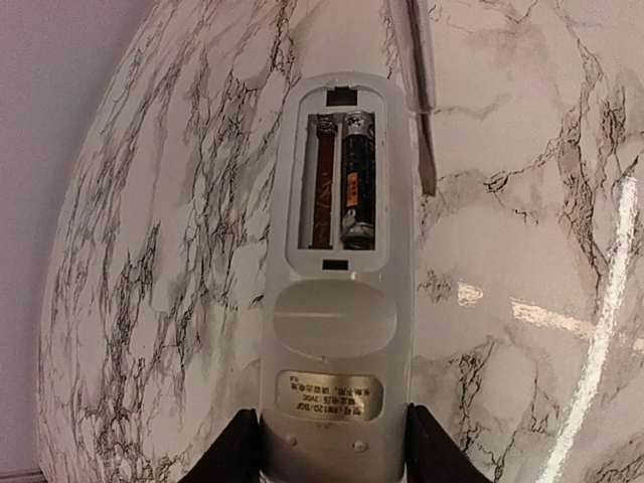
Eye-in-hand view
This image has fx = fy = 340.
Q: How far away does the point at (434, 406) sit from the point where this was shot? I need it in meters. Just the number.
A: 0.15
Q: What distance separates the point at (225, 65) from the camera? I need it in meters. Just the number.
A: 0.28
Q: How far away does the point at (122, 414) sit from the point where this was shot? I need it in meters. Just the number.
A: 0.27
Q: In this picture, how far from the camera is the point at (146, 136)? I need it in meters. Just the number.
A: 0.32
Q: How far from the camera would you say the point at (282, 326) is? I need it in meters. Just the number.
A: 0.09
